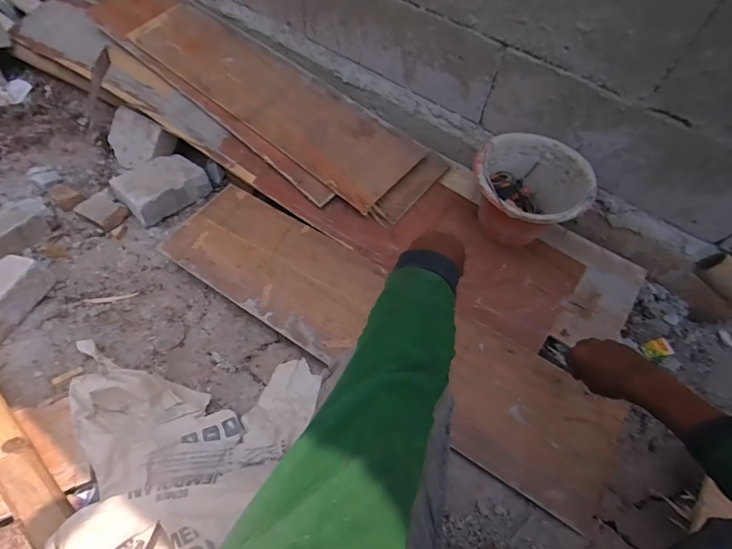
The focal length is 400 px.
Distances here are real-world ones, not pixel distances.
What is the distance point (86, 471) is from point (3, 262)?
53.2cm

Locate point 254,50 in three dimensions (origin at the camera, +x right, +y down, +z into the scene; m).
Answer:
(-0.342, -0.684, 1.247)

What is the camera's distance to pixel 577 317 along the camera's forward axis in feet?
2.803

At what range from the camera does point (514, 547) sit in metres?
0.652

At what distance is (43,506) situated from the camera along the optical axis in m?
0.613

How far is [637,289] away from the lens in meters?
0.915

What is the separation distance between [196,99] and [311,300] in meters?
0.723

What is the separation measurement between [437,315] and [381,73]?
3.083 feet

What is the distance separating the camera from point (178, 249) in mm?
951

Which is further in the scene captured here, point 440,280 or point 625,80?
point 625,80

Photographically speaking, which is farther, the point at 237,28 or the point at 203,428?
the point at 237,28

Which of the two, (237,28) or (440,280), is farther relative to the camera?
(237,28)

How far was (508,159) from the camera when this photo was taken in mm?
930

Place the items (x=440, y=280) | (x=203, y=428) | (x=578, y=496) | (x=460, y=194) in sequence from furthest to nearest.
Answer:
(x=460, y=194) → (x=203, y=428) → (x=578, y=496) → (x=440, y=280)

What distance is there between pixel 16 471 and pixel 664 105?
50.65 inches

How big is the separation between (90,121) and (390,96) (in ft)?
3.492

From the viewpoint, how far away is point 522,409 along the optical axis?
0.742m

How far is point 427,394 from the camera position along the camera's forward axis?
0.298 meters

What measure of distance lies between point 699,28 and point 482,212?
0.470 metres

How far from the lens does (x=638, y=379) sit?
0.506m

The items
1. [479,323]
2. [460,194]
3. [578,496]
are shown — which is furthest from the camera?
[460,194]

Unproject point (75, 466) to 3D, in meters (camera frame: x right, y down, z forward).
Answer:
(-0.518, 0.343, 0.706)

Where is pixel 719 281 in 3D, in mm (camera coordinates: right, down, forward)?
(527, 11, 599)
